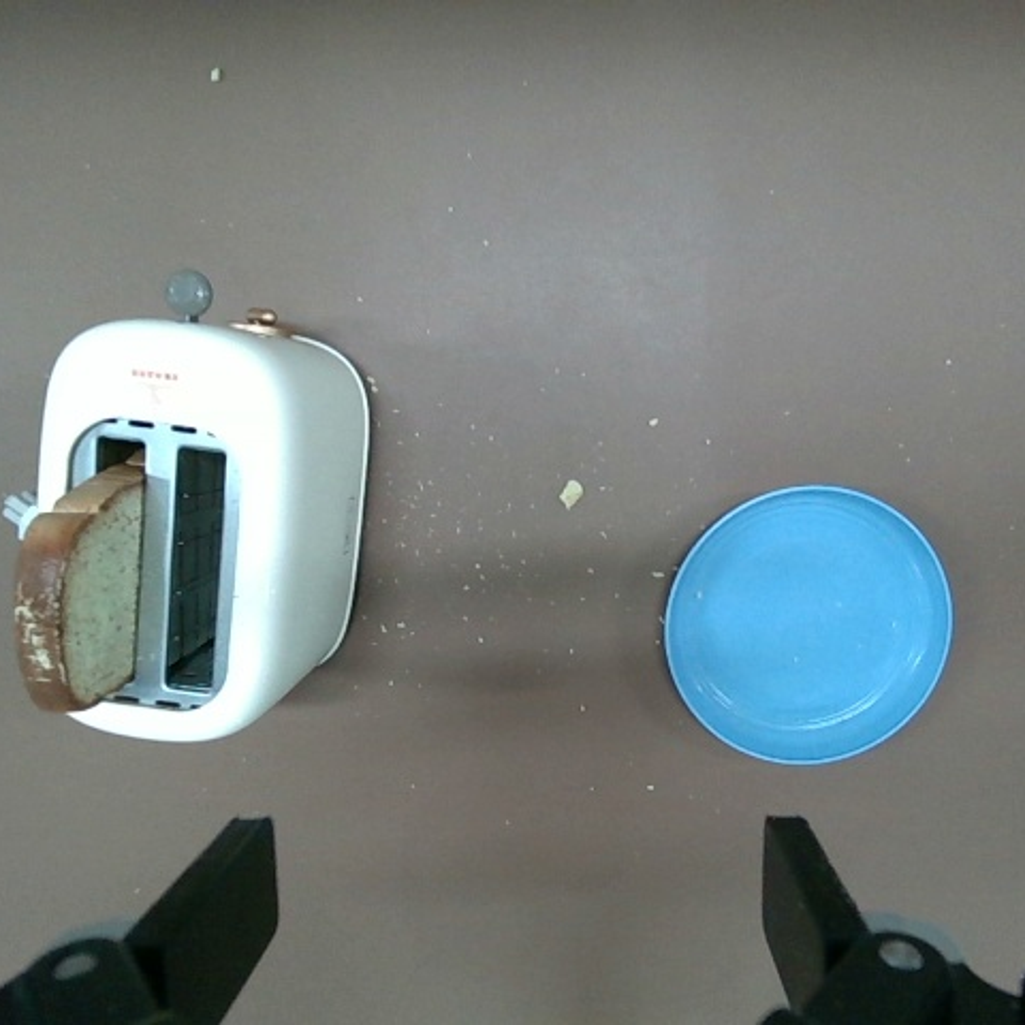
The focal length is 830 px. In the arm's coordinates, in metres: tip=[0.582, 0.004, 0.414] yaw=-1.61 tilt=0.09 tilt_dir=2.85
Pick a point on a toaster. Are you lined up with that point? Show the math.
Toaster: at (242, 415)
Going straight down, the gripper lands at: (573, 505)
Error right in the image ≈ -0.160 m
Error up in the image ≈ 0.074 m
Image right, in the arm's axes = (cos(yaw), sin(yaw)) = (cos(-1.61), sin(-1.61)) = (-0.039, -0.999)
Image up, in the arm's axes = (-sin(yaw), cos(yaw)) = (0.999, -0.039)
Move = error right · image right + error up · image up = -0.160 · (-0.039, -0.999) + 0.074 · (0.999, -0.039) = (0.080, 0.157) m
Goal = tip + move = (0.582, 0.004) + (0.080, 0.157) = (0.662, 0.161) m
Length of the move = √(0.080² + 0.157²) = 0.176 m
Lined up (within 0.02 m)? 0.176 ≥ 0.02, so no
